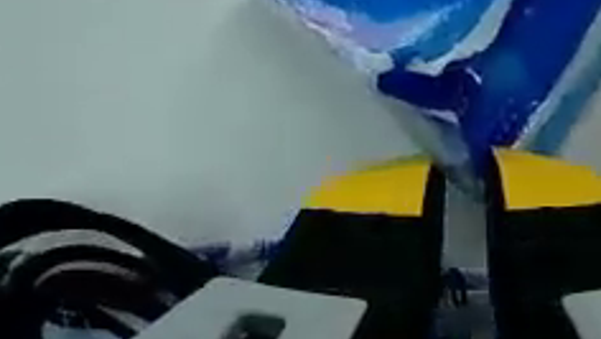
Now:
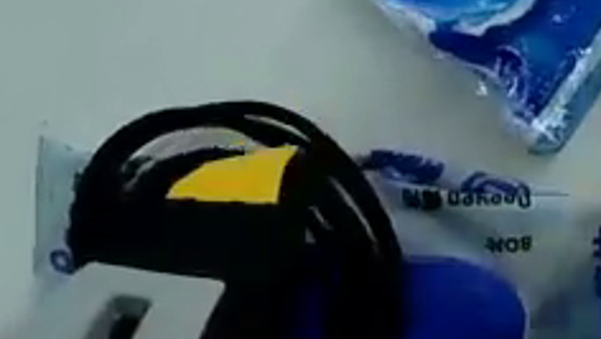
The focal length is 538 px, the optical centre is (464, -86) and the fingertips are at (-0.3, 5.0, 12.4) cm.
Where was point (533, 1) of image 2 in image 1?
[507, 7]
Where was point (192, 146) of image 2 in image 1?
[60, 242]
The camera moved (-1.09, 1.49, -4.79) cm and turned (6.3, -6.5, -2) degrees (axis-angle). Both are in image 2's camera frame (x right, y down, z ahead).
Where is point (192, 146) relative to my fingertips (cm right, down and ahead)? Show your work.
In image 1: (60, 242)
Lens distortion: too large to triangulate
Depth by eye ≈ 15.0 cm
Right of the camera ≈ -9.1 cm
Down from the camera ≈ 7.7 cm
From the fingertips = (right, down, depth) - fingertips = (-9.1, 7.7, 15.0) - (-0.3, 5.0, 12.4) = (-8.8, 2.7, 2.6) cm
Would closing now pinch that exact spot? no
